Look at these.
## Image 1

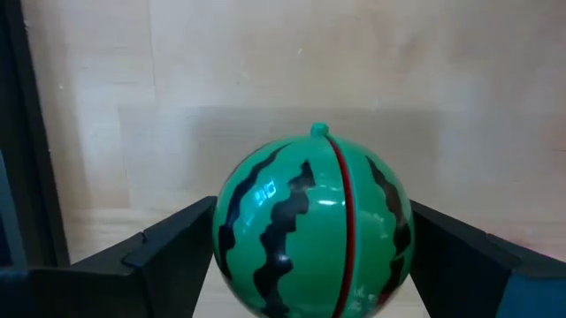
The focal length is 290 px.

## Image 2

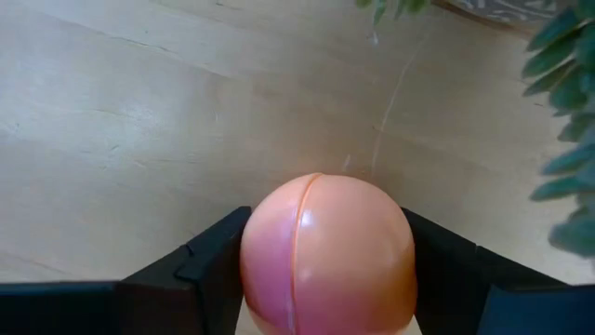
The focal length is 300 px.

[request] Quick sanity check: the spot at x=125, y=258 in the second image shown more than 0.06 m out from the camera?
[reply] yes
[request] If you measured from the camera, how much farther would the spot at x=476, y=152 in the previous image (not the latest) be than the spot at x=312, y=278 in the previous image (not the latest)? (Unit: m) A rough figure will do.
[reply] 0.05
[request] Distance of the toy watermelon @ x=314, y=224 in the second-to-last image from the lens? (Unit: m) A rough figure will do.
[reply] 0.07
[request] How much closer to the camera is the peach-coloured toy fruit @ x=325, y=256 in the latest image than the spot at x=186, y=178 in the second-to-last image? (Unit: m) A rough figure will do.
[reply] 0.05
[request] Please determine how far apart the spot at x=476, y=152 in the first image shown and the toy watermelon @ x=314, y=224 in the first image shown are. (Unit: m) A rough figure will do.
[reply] 0.09
